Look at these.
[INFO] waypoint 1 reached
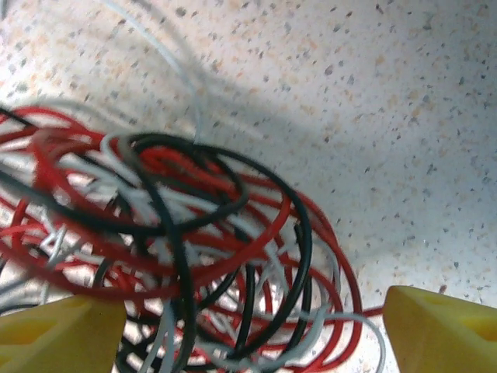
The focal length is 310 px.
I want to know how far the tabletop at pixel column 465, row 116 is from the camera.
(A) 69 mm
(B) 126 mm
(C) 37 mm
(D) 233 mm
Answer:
(B) 126 mm
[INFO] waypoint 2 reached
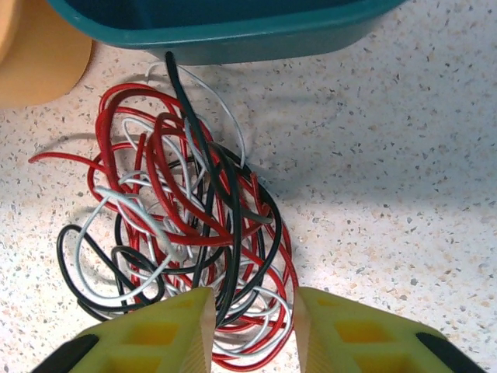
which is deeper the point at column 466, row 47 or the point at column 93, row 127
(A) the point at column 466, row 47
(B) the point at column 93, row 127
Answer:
(B) the point at column 93, row 127
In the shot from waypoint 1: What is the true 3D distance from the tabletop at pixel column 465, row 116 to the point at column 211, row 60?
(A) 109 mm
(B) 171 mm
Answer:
(A) 109 mm
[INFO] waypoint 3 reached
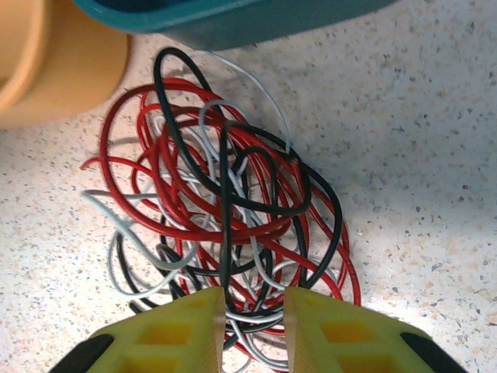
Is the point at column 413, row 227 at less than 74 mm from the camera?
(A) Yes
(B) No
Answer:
(B) No
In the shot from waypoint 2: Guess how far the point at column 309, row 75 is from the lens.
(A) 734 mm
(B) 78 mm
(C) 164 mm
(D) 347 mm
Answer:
(C) 164 mm
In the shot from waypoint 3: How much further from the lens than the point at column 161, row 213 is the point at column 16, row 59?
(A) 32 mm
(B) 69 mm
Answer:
(A) 32 mm
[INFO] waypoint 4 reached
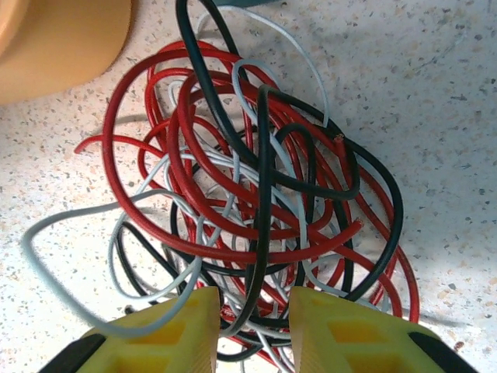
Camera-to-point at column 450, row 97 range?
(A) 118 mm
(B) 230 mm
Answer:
(A) 118 mm
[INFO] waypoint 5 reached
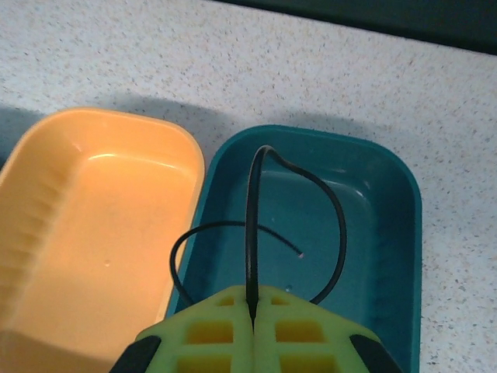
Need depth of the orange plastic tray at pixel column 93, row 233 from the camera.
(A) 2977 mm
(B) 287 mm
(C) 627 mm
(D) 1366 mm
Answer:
(B) 287 mm
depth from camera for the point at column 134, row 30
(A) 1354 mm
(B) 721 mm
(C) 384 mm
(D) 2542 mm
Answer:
(C) 384 mm
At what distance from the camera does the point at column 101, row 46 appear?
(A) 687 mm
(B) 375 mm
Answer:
(B) 375 mm
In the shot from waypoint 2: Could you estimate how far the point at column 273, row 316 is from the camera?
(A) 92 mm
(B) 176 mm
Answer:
(B) 176 mm
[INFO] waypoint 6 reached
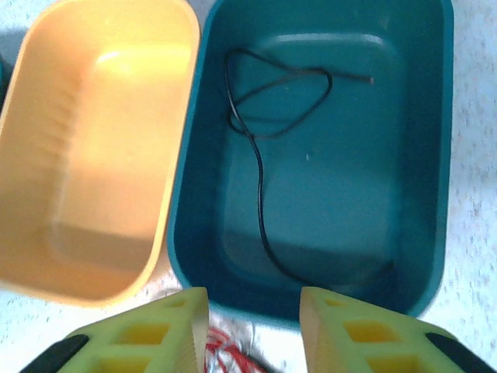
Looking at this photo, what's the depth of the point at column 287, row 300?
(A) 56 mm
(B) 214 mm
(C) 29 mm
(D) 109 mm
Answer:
(B) 214 mm
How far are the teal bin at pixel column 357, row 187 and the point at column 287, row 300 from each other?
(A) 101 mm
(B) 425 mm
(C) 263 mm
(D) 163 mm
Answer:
(A) 101 mm
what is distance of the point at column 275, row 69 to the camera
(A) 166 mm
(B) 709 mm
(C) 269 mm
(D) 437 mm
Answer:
(C) 269 mm
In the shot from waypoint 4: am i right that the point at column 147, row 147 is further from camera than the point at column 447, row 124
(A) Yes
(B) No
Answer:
(A) Yes
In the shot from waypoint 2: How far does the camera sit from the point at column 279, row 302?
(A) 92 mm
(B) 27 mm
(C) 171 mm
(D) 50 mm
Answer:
(C) 171 mm
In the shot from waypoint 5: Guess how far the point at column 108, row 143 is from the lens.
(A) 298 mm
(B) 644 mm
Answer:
(A) 298 mm
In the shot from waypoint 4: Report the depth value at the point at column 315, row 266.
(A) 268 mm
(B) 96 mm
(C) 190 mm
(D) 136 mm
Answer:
(D) 136 mm
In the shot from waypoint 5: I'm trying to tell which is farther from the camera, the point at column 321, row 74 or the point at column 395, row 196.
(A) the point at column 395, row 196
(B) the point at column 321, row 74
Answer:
(B) the point at column 321, row 74
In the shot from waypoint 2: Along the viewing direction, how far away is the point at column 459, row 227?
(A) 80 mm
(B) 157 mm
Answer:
(B) 157 mm
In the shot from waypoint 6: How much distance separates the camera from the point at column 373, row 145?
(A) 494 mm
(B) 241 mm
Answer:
(B) 241 mm
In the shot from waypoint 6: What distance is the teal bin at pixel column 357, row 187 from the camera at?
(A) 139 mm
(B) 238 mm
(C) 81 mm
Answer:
(B) 238 mm
